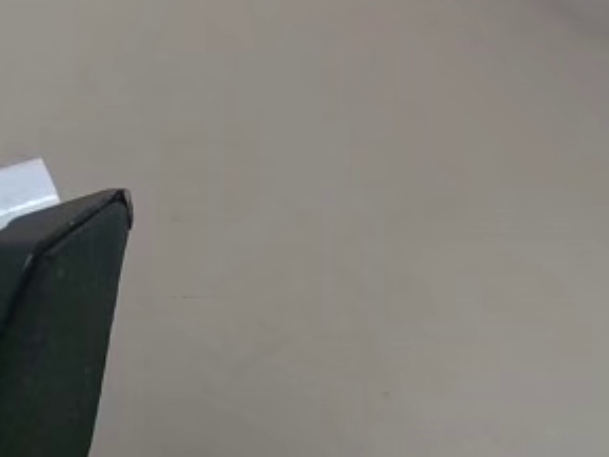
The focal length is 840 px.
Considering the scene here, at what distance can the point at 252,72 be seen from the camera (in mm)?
327

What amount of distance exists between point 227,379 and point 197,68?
0.14 metres

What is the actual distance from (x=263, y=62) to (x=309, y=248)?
0.307 feet

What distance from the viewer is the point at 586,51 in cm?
36.2

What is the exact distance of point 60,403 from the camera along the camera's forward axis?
78 millimetres

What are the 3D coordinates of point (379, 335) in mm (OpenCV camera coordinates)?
(23, 32, 259)

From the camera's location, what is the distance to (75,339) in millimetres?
83

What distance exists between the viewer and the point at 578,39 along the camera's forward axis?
1.203ft

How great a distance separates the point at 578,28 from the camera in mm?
371

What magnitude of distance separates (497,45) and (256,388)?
19.6 centimetres

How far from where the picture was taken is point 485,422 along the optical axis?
0.807ft

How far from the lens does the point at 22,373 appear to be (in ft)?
0.23

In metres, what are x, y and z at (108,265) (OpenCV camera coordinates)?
(-0.022, 0.004, 0.096)

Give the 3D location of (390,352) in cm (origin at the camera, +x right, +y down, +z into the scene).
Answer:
(2.6, 3.7, 25.6)

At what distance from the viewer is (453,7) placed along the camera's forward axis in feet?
1.22
